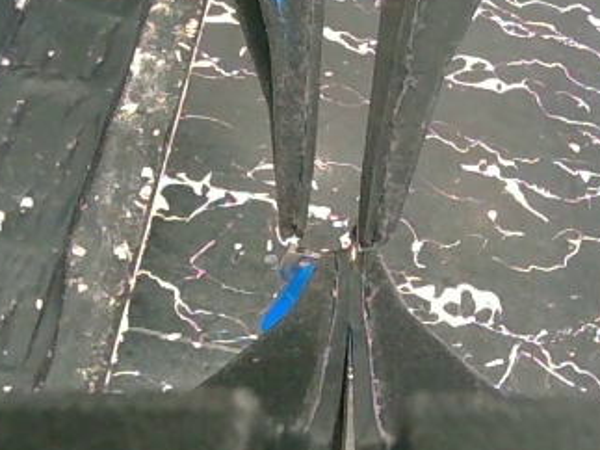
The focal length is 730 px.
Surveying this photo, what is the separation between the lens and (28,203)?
1.233ft

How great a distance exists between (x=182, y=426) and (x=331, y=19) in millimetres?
455

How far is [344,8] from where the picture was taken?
471 mm

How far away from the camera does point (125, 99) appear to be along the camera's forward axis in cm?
41.3

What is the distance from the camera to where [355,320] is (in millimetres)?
104

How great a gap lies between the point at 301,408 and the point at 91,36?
38.8cm

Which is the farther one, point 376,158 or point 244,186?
point 244,186

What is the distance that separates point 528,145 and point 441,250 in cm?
10.6

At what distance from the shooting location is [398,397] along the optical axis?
76 mm

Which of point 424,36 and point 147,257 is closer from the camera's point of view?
point 424,36

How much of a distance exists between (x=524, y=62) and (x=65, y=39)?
0.301 meters

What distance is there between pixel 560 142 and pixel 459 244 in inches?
4.59

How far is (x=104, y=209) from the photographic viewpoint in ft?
1.271

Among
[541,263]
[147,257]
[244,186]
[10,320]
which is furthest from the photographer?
[541,263]

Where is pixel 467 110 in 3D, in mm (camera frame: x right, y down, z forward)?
(109, -74, 465)

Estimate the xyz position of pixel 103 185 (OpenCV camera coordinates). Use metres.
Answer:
(-0.103, -0.021, 0.392)

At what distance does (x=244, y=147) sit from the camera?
41.4cm

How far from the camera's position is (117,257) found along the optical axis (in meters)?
0.378

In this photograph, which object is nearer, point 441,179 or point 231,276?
point 231,276

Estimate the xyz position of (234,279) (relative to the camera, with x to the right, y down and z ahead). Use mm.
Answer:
(-33, 28, 385)

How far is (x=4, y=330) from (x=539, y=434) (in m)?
0.354

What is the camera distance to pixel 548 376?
410 millimetres

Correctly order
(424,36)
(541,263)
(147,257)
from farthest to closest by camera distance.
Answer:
(541,263) > (147,257) > (424,36)
